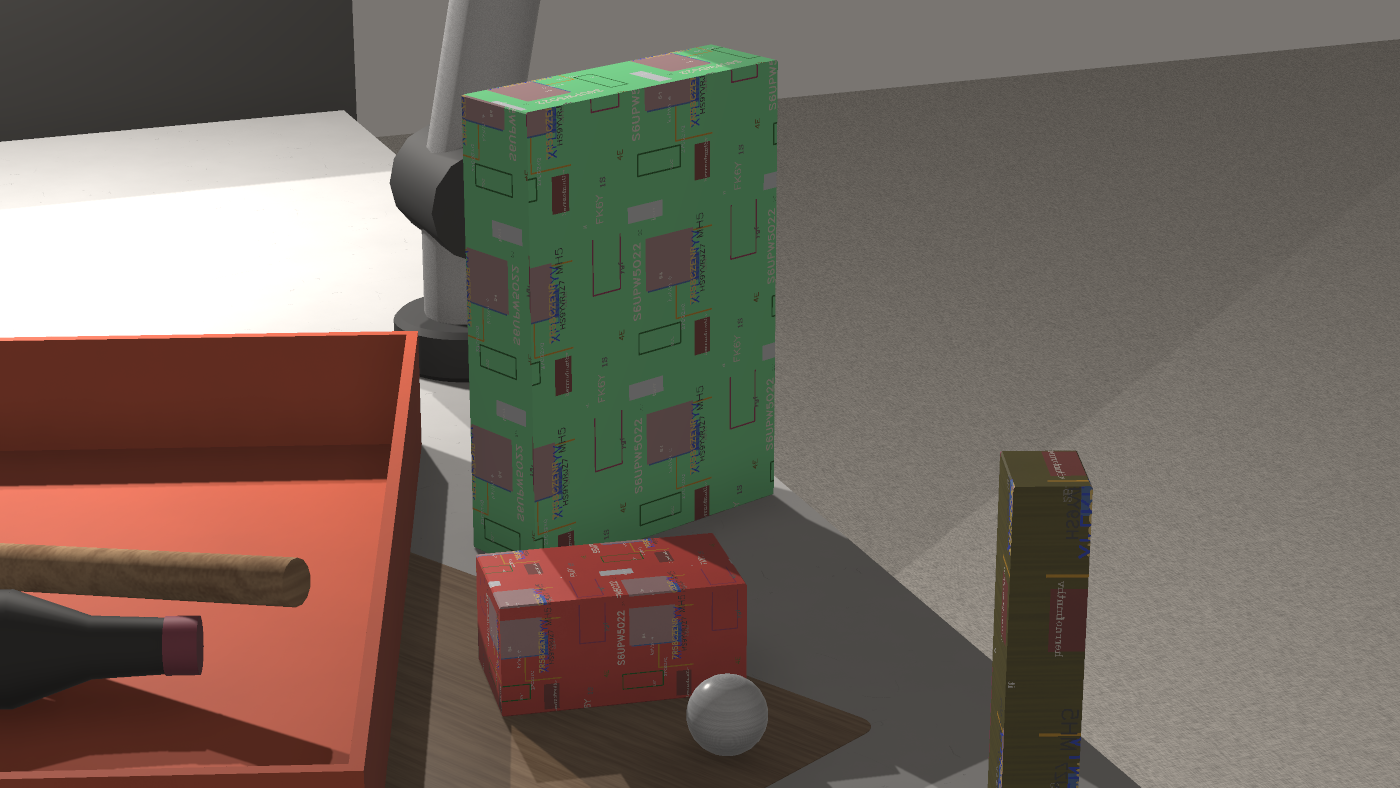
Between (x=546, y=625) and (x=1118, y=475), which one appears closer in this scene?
(x=546, y=625)

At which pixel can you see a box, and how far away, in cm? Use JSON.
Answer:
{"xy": [608, 622], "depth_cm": 145.9}

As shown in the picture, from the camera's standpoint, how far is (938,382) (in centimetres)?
469.8

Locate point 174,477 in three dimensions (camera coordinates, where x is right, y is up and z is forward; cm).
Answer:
(-31.9, -5.1, 177.0)

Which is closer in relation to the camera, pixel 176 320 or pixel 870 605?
pixel 870 605

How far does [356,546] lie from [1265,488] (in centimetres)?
278.4

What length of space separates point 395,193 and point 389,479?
1.434 ft

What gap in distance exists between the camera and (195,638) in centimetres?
145.2

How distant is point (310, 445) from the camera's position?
1.822m

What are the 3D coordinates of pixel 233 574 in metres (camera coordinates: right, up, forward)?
(-0.234, -0.090, 1.461)

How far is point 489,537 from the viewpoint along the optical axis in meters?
1.659

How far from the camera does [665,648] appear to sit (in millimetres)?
1471

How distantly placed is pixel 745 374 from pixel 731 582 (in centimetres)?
26.0

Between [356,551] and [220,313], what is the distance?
0.473 meters

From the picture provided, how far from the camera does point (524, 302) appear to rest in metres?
1.584

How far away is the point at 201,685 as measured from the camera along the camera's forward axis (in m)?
1.492

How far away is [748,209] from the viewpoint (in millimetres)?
1677

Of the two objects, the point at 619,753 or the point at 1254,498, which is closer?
the point at 619,753
